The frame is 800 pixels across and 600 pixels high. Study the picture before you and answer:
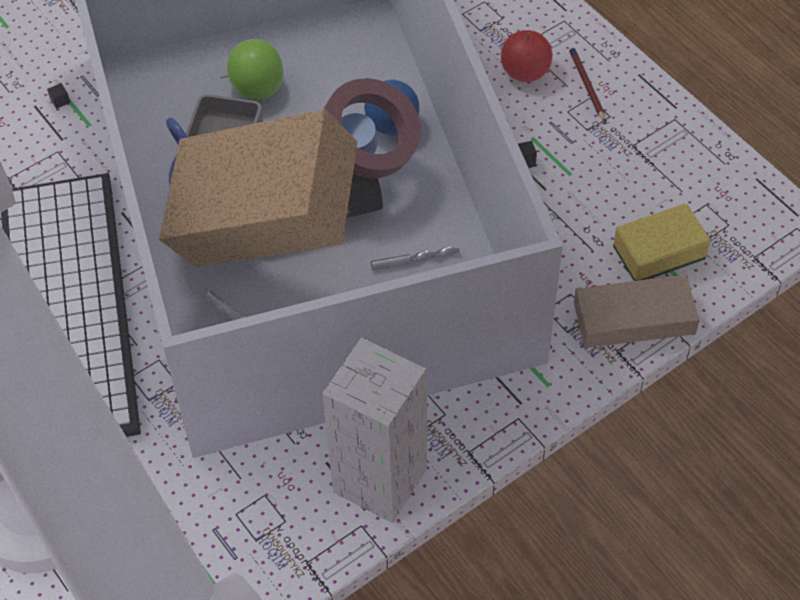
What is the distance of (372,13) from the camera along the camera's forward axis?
1.998 metres

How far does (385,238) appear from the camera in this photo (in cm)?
179.7

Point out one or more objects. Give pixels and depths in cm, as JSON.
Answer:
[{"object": "pen", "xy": [587, 83], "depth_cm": 191.8}]

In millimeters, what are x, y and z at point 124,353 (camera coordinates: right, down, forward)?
(-303, 59, 1701)

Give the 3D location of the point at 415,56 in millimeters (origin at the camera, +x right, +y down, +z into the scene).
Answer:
(19, -305, 1939)

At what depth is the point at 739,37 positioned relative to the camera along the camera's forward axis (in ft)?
10.053

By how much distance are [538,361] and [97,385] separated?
1.575ft

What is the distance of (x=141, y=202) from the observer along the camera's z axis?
1.832 metres

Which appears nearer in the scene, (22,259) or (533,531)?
(22,259)

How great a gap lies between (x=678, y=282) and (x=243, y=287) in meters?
0.490

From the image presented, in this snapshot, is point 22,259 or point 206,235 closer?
point 206,235

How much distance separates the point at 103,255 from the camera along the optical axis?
5.814ft

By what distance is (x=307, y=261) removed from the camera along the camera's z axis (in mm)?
1780

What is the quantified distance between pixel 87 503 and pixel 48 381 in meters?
0.079

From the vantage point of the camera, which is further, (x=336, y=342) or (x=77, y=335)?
(x=77, y=335)

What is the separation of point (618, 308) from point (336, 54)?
0.520 meters

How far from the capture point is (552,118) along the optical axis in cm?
189.9

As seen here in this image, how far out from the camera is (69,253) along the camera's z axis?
5.822 ft
